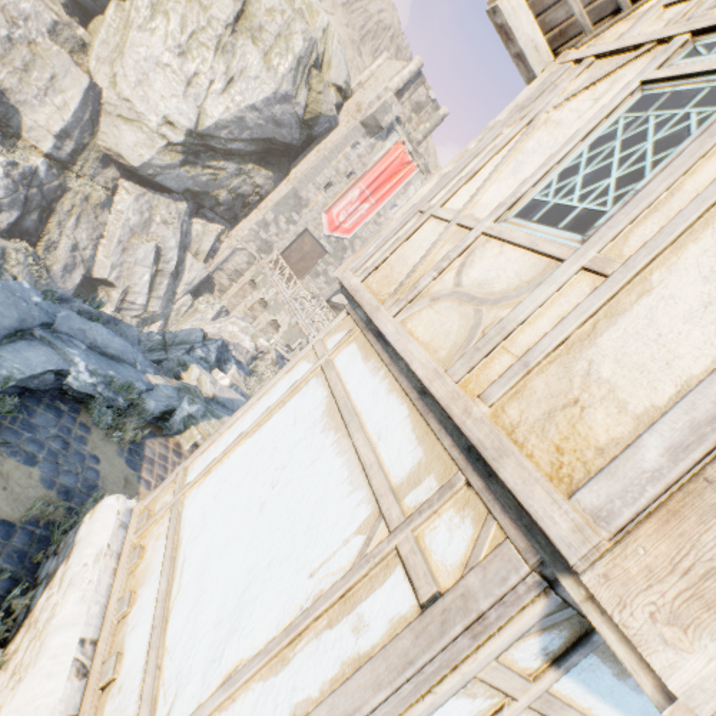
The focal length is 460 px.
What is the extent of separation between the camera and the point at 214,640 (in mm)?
2697

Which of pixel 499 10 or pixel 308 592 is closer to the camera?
pixel 308 592

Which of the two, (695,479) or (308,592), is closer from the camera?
(695,479)

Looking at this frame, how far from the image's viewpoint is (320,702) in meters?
1.96

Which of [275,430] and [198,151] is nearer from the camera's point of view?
[275,430]

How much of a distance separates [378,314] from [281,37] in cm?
3205

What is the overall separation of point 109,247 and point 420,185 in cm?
2284

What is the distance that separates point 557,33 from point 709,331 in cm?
428

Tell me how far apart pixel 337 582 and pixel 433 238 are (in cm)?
253

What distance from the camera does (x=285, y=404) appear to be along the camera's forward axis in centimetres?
396

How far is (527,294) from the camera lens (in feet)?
7.90

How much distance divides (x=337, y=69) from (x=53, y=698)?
37.1 meters

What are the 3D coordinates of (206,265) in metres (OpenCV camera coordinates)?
(-10.82, -6.75, 32.72)

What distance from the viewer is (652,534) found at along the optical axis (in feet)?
4.48

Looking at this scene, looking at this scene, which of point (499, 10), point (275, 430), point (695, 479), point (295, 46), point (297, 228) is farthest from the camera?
point (297, 228)

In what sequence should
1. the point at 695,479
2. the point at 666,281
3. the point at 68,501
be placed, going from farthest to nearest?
1. the point at 68,501
2. the point at 666,281
3. the point at 695,479

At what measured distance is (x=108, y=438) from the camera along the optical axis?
6711 mm

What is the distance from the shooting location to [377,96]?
101ft

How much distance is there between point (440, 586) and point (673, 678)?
92cm

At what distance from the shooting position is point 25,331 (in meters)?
6.58

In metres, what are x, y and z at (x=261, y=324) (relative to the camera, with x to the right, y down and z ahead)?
(-6.27, -2.31, 29.87)

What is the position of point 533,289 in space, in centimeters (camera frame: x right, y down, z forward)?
(91, -36, 234)

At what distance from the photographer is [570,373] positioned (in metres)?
1.91
